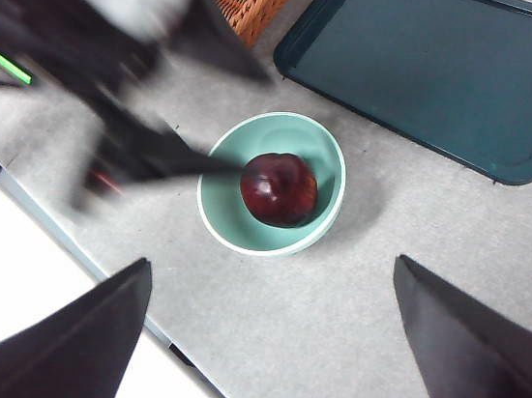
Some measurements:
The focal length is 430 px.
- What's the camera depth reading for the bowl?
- 36.0 centimeters
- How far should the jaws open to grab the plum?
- 6.2 centimeters
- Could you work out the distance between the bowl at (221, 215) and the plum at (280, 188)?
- 6.5 centimeters
